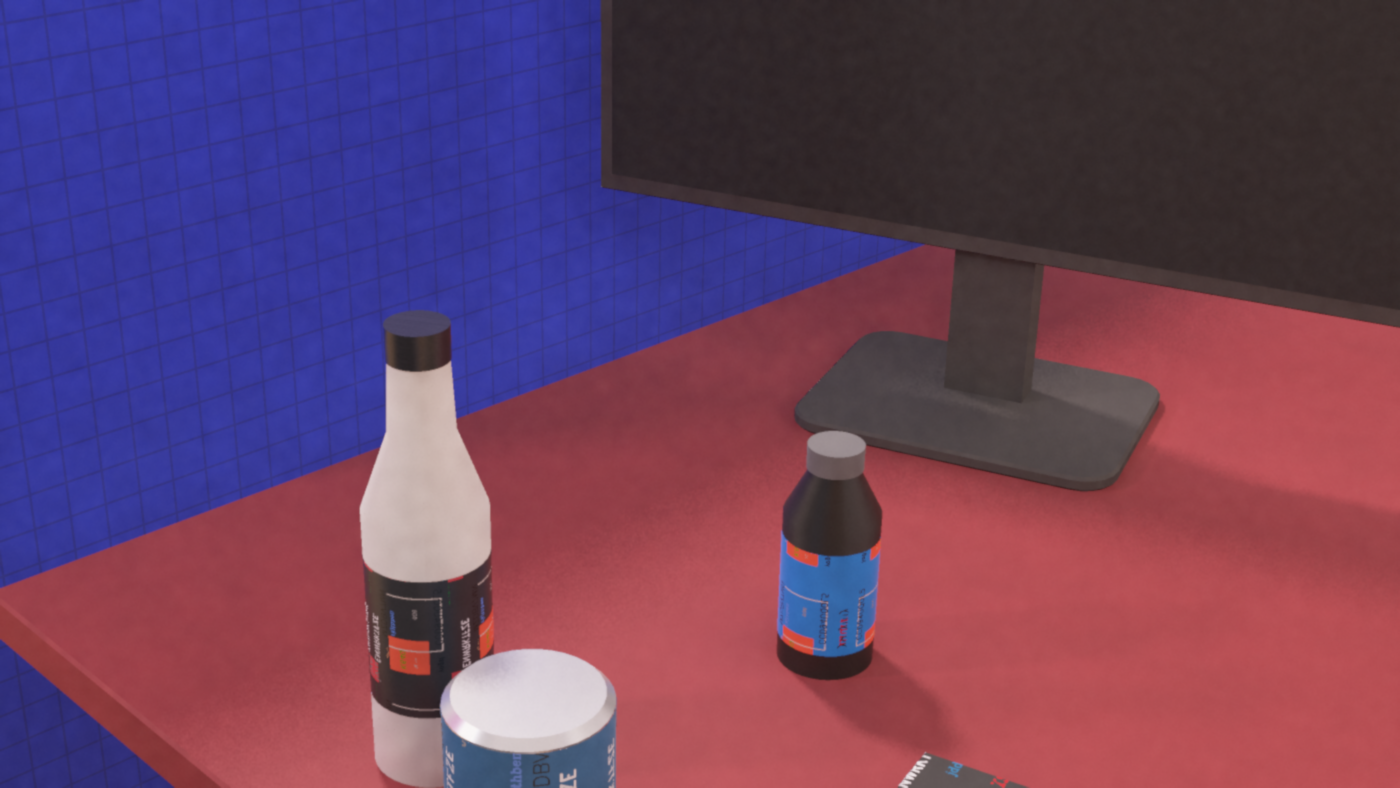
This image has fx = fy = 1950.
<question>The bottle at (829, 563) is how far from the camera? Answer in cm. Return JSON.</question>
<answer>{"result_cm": 99.9}</answer>
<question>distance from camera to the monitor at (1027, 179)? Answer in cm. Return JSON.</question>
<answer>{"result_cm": 124.5}</answer>
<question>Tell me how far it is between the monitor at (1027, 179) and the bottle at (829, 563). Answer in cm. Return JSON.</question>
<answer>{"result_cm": 36.2}</answer>
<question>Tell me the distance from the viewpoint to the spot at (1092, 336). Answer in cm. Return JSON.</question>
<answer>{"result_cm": 145.0}</answer>
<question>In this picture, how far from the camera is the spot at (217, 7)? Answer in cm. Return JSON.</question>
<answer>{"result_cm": 119.0}</answer>
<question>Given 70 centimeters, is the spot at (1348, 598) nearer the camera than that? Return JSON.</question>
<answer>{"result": false}</answer>
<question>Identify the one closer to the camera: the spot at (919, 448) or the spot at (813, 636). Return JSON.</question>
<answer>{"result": "spot at (813, 636)"}</answer>
